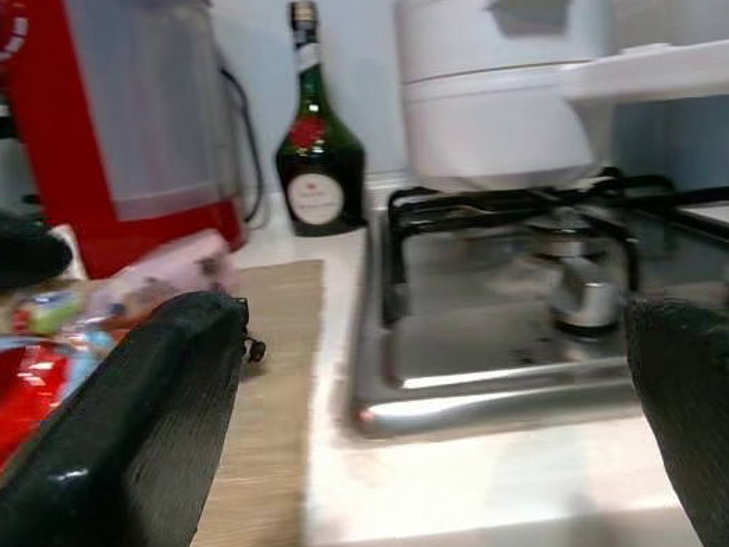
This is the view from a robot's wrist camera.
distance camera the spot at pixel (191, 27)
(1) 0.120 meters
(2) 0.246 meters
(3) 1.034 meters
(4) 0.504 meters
4
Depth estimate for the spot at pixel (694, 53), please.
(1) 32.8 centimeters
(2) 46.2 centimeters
1
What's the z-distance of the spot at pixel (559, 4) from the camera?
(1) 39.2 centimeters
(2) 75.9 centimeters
1
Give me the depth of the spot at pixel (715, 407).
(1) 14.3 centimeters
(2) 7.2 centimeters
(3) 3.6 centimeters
2
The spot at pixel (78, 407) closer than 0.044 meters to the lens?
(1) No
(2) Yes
1
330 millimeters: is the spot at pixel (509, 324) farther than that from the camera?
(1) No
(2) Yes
1
